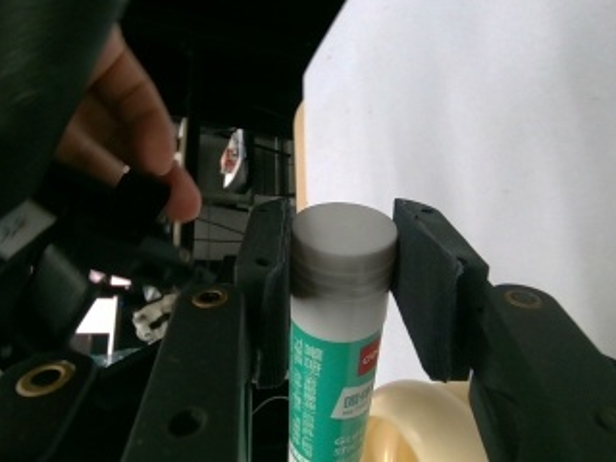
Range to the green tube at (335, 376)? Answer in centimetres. Approx. 11.5cm
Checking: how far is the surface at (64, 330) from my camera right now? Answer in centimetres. Approx. 13.6cm
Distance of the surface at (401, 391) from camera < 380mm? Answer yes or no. Yes
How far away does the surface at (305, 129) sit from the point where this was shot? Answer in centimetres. Approx. 55.8cm
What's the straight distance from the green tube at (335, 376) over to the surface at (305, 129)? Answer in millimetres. Approx. 477mm
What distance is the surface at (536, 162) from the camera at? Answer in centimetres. Approx. 22.5cm
